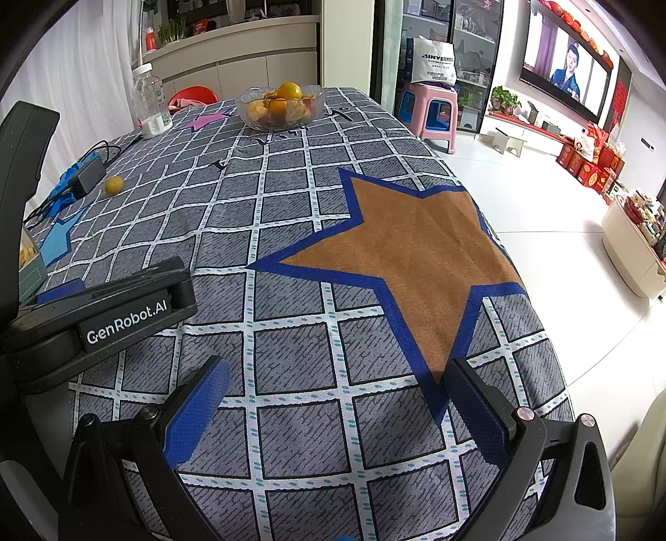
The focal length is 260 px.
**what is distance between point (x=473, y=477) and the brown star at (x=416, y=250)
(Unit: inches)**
5.1 inches or so.

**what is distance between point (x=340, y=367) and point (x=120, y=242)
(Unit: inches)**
8.3 inches or so.

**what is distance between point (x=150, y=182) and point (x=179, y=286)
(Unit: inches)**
9.2 inches or so.

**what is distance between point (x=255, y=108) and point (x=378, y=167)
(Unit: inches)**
7.3 inches or so.

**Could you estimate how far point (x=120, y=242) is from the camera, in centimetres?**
16.4 centimetres or so.

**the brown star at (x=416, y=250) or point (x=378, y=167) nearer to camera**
Looks like the brown star at (x=416, y=250).

